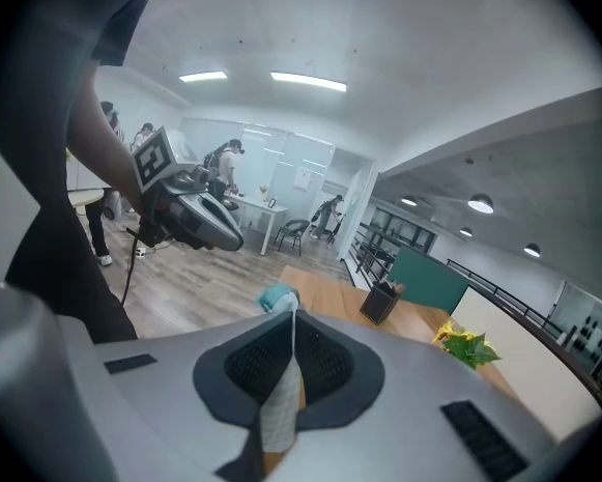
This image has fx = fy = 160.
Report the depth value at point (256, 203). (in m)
2.26 m.
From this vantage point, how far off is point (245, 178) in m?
3.22 m.
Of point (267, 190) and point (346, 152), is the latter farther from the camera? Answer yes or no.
Yes.
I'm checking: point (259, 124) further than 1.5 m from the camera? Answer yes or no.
Yes.
